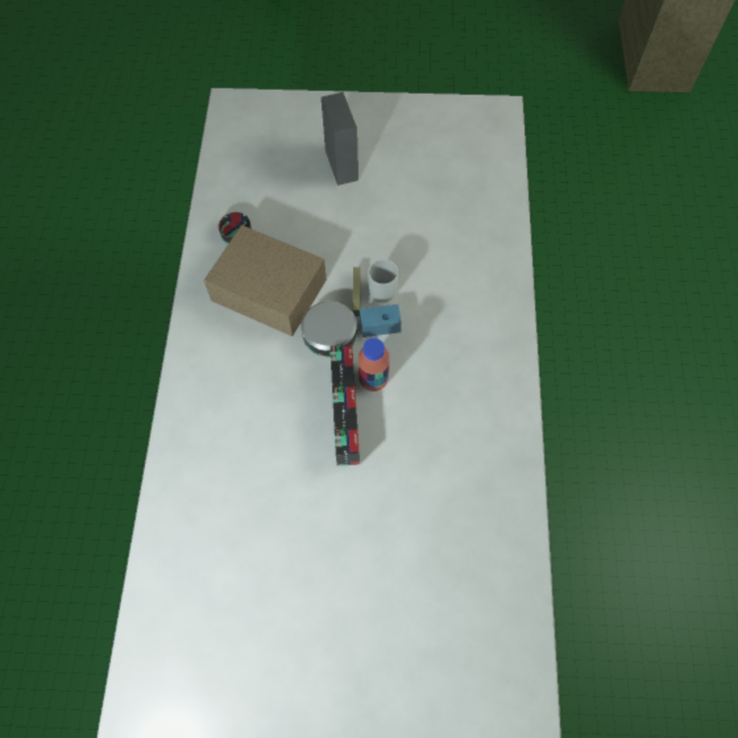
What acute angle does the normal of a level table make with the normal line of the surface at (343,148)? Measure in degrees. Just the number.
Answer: 90
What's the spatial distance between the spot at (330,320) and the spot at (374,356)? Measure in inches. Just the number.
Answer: 5
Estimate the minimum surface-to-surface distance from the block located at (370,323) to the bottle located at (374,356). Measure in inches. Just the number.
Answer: 2
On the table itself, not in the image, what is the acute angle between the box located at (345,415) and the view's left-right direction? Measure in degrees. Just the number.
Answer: 86
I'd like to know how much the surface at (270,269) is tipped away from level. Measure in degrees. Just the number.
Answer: 0
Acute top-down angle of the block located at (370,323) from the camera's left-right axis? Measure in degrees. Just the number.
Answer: 8
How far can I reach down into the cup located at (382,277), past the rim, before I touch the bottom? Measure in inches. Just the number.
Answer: 2
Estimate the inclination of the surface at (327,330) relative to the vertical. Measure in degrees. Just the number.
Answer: 90
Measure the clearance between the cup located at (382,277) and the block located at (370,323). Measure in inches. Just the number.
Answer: 1
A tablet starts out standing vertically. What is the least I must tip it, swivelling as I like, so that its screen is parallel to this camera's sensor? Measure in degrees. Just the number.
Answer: 64
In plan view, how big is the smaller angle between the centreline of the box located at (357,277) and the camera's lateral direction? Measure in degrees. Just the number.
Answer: 90
